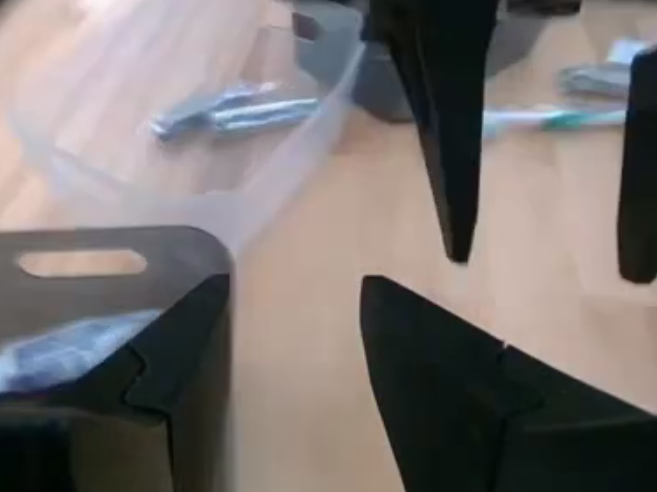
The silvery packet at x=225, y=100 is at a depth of 41 centimetres.
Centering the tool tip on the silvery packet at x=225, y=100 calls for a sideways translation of 3 centimetres to the left.
